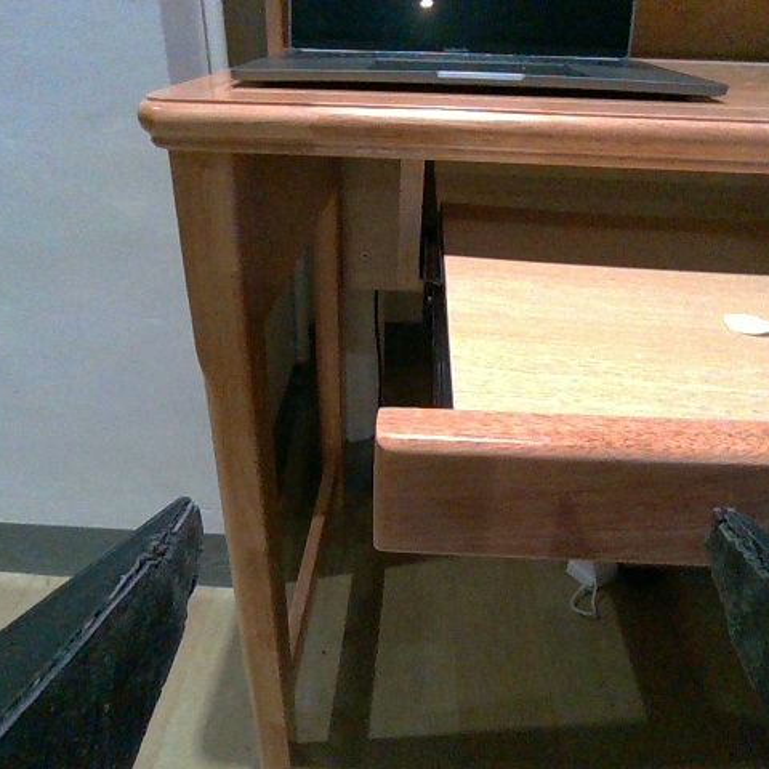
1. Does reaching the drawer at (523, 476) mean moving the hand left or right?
right
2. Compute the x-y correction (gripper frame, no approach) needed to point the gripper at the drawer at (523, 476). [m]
right by 0.029 and down by 0.049
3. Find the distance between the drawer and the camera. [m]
0.193
